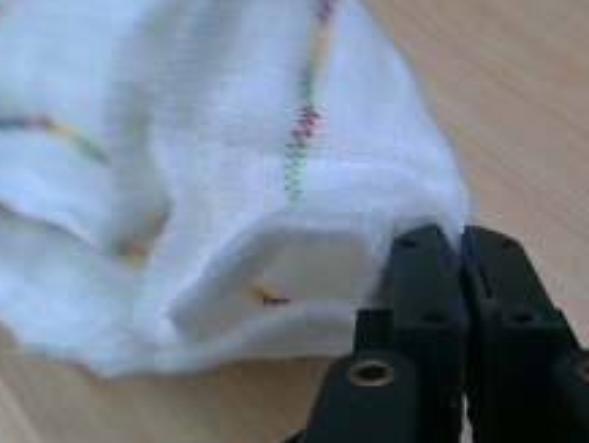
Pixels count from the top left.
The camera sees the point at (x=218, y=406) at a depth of 15.9 centimeters.
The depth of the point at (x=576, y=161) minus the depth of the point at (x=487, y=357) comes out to 13.1 centimeters.
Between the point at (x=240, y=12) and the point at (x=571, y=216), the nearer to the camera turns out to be the point at (x=240, y=12).
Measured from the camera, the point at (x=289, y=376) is 16.3 centimeters away.
